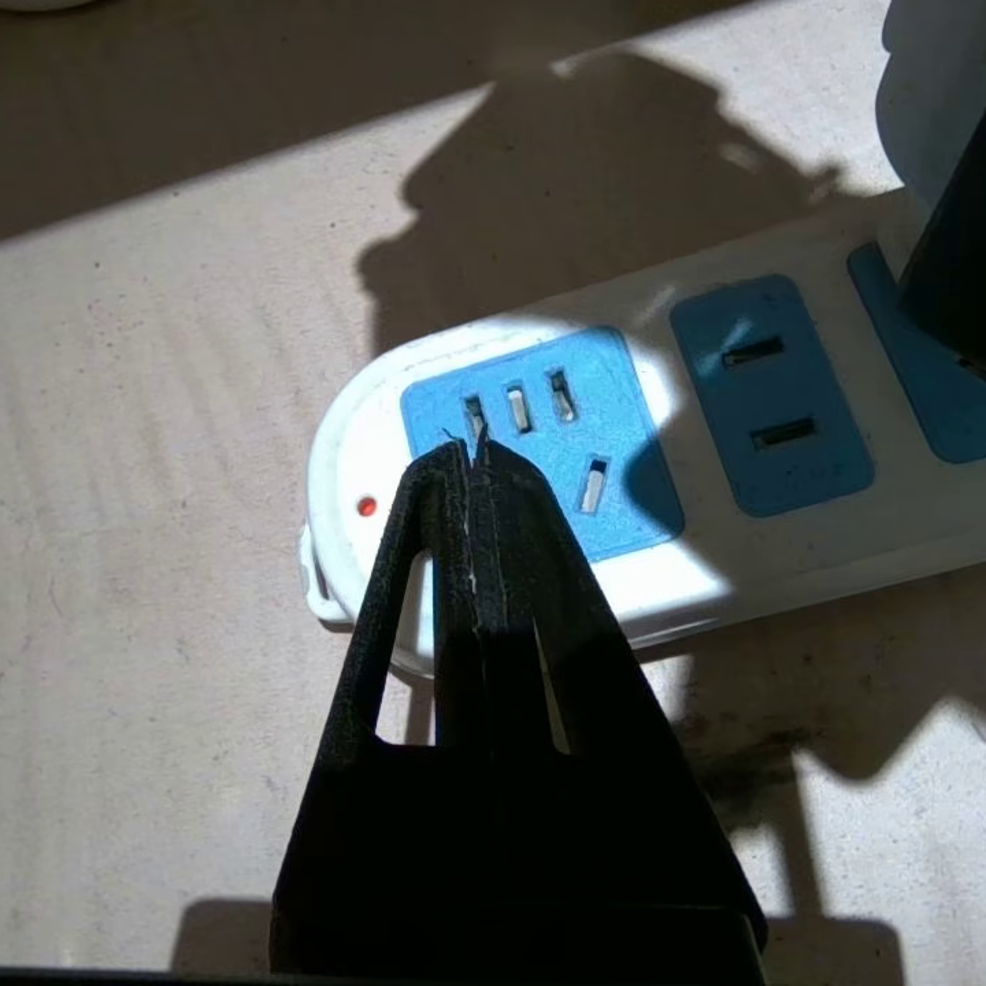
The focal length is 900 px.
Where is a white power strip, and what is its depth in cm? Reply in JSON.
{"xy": [946, 515], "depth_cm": 11.3}
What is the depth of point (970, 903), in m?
0.135
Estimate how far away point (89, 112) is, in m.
0.217
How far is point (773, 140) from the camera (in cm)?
18.2
